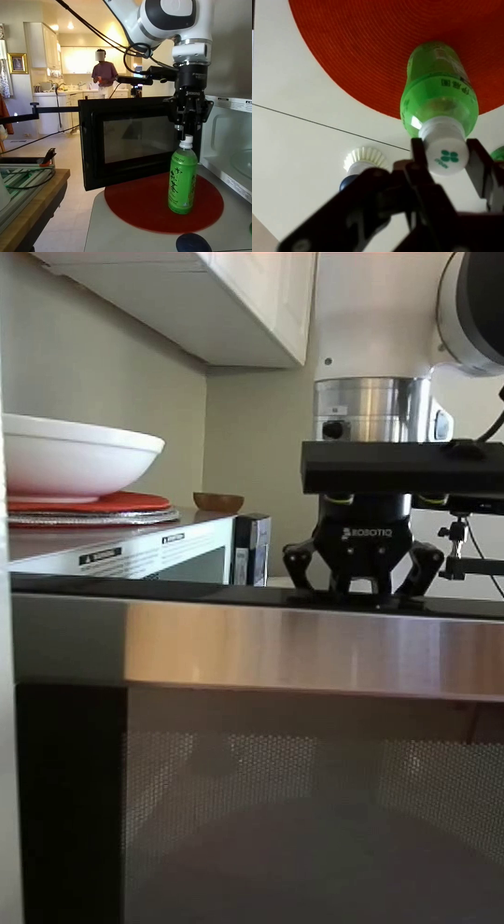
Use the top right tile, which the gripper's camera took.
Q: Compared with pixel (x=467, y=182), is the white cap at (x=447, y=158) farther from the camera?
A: No
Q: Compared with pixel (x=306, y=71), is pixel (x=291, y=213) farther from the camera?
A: Yes
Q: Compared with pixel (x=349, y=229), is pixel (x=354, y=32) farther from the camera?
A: Yes
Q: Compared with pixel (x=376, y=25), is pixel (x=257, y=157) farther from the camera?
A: Yes
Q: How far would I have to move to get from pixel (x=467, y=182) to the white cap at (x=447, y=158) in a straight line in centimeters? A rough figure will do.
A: Around 29 cm
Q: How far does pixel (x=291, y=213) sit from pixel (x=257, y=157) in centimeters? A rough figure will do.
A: Around 13 cm
